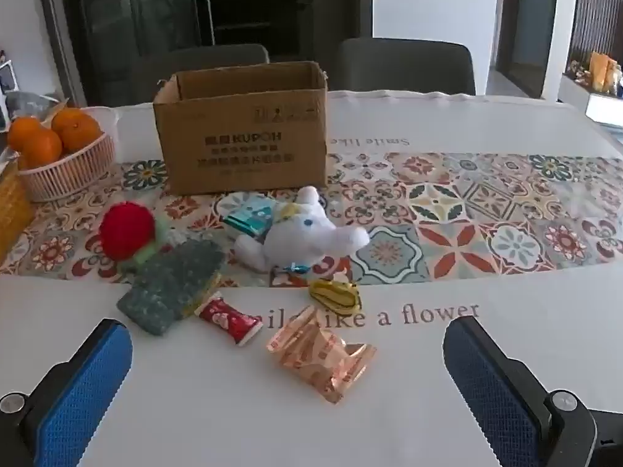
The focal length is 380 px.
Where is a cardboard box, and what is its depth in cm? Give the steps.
Position in the image: (230, 126)
Opposite edges: (158, 133), (325, 123)
Size in pixels = sqrt((325 - 158)^2 + (133 - 123)^2) = 167 px
Real size ≈ 22.9 cm
Distance from the camera = focal length * real size / size in pixels = 380 * 22.9 / 167 = 52.1 cm
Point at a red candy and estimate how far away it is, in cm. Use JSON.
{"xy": [213, 311], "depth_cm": 38.0}
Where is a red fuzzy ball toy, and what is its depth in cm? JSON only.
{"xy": [127, 227], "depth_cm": 43.1}
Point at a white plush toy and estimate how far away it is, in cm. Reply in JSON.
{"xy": [303, 235], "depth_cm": 40.0}
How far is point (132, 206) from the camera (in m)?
0.446
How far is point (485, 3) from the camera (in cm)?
139.4
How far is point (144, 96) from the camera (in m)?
0.920
